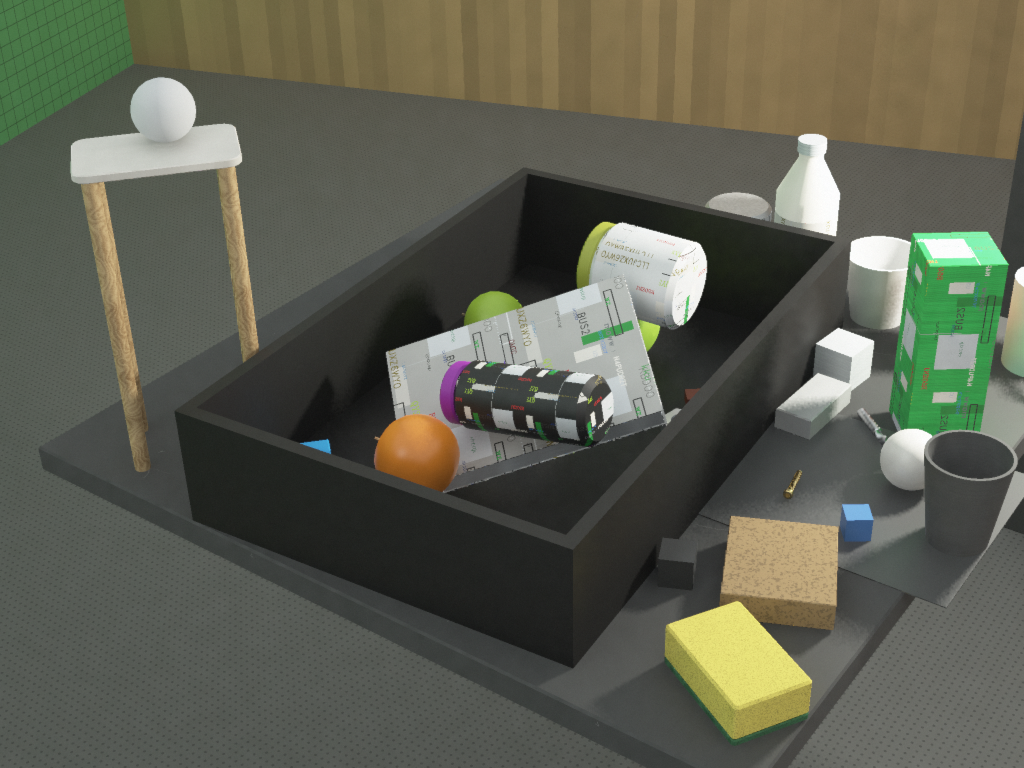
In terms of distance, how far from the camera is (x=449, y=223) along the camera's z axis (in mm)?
1617

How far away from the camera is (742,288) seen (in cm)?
164.5

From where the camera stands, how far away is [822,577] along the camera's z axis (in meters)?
1.237

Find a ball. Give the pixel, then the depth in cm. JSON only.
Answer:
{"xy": [905, 459], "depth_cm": 135.0}

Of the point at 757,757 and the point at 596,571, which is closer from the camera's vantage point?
the point at 757,757

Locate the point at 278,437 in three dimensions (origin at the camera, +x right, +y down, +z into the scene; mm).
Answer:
(-199, 45, 1269)

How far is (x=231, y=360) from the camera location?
1.616 meters

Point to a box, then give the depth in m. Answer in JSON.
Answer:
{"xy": [947, 331], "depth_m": 1.373}

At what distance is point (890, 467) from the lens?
136.1 cm

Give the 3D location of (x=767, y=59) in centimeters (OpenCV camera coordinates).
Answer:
(72.6, -92.3, 424.1)

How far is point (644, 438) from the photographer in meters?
1.463

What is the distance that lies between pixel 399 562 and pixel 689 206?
1.965 feet

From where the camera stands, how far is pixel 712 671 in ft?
3.702

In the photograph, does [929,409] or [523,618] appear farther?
[929,409]

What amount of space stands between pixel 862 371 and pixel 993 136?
9.355 feet

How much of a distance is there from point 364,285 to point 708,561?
1.488ft

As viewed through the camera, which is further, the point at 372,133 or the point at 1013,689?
the point at 372,133

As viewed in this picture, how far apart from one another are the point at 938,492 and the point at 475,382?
411mm

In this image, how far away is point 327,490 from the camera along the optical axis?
49.16 inches
